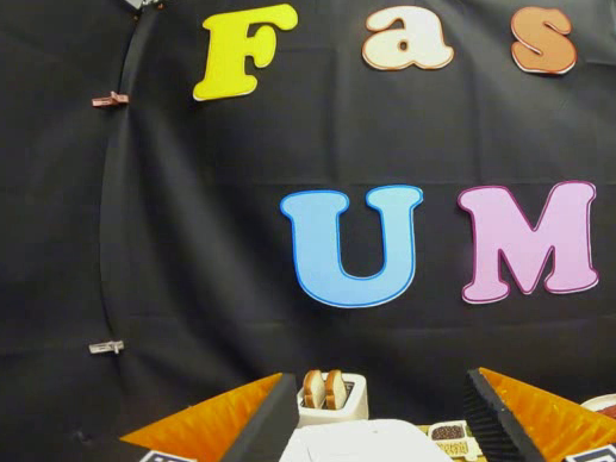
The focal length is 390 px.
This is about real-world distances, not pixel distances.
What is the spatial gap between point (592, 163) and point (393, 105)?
55.6 centimetres

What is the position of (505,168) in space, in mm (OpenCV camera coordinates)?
(476, -169, 821)

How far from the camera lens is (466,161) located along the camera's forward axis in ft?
2.792

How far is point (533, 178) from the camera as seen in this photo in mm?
801

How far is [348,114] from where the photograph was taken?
91.6cm

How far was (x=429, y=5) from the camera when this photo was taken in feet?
2.883

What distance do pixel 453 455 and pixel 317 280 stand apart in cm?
55.5

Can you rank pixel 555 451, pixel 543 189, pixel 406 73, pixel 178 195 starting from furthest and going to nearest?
pixel 178 195
pixel 406 73
pixel 543 189
pixel 555 451

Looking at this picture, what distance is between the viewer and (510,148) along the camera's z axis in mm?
816

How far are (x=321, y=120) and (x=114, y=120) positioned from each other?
638 millimetres

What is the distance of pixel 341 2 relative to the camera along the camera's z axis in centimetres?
93.6

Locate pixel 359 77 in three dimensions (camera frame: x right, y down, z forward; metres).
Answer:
(0.124, -0.454, 0.916)

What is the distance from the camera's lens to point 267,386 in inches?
5.42

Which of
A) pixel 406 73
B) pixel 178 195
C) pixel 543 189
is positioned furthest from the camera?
pixel 178 195

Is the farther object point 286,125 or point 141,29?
point 141,29

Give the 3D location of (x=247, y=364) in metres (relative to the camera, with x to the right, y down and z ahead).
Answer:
(-0.169, 0.400, 0.944)

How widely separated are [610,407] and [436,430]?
0.423 meters

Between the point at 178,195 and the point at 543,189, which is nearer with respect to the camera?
the point at 543,189

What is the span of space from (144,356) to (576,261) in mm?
1188

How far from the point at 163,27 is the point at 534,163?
1.219 m

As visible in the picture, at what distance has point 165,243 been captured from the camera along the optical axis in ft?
3.245

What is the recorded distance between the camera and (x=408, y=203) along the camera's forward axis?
2.888 ft

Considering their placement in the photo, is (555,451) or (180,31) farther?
(180,31)
